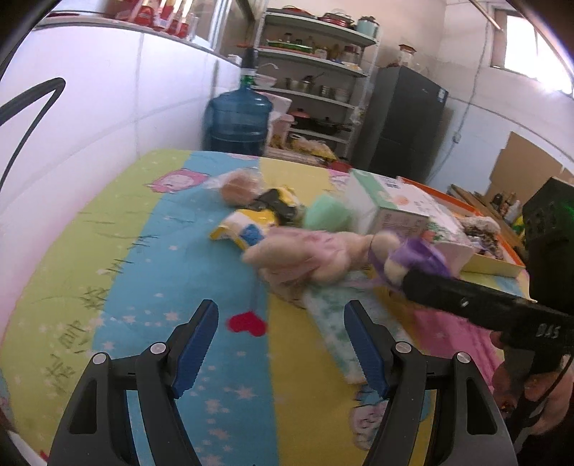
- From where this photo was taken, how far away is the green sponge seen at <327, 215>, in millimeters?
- 215 millimeters from the camera.
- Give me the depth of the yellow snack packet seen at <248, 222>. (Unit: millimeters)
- Estimated at 191 millimeters.
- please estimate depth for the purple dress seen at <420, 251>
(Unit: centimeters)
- Around 11.7 centimeters.
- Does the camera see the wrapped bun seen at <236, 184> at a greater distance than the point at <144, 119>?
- no
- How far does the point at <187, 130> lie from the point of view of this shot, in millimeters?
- The camera is 612 millimeters from the point at <187, 130>.
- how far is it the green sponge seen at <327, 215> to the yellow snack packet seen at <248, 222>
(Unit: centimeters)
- Best guess: 7.8 centimeters.
